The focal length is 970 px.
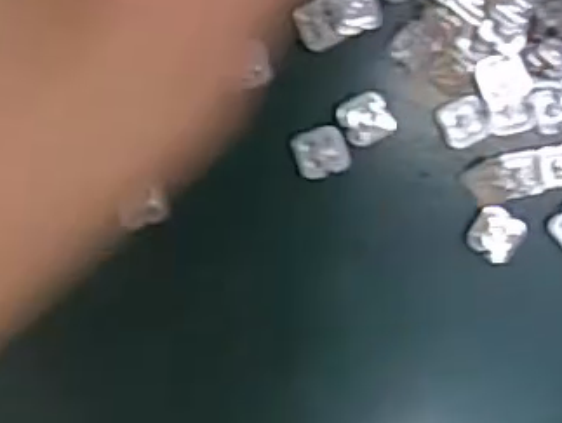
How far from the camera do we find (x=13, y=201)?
0.098m

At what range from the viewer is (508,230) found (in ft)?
0.702

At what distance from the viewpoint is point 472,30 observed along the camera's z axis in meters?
0.207

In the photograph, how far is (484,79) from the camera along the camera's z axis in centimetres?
21.0

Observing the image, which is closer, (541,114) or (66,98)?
(66,98)

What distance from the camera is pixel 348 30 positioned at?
0.207 meters

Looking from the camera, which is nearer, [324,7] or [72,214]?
[72,214]

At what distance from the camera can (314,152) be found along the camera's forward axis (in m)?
0.210

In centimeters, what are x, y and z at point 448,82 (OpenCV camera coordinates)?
(3.6, -2.8, 20.9)

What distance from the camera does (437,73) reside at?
20.9 cm

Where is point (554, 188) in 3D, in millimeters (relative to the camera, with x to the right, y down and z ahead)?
(61, -5, 215)

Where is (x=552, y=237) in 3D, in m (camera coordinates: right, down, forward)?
(0.061, 0.006, 0.216)

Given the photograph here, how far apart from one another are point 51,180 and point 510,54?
136 millimetres

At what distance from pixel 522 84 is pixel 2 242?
0.140 metres

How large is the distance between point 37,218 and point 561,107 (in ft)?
0.473

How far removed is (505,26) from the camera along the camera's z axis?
0.206 metres

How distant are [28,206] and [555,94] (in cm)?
14.4

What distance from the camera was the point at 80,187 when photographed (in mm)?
102
